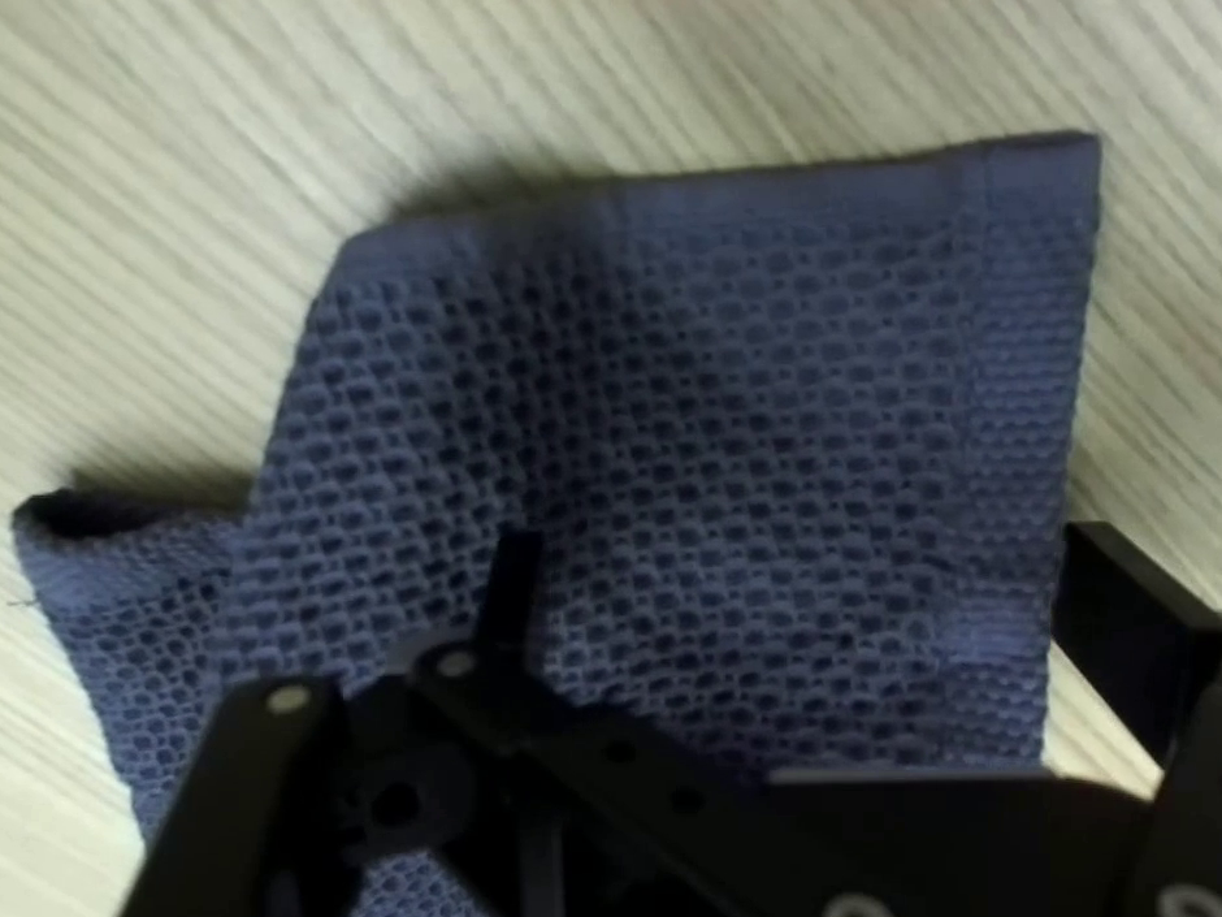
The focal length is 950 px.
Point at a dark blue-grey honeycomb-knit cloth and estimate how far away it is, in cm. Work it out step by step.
Location: (718, 392)
Endpoints: (16, 534), (1069, 449)
Size in pixels = √((1069 − 16)² + (534 − 449)²) = 1056 px
Physical size ≈ 19.0 cm
Distance from the camera = focal length × physical size / size in pixels = 950 × 19.0 / 1056 = 17.1 cm
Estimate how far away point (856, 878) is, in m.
0.072
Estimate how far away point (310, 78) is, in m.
0.149
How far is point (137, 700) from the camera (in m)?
0.204
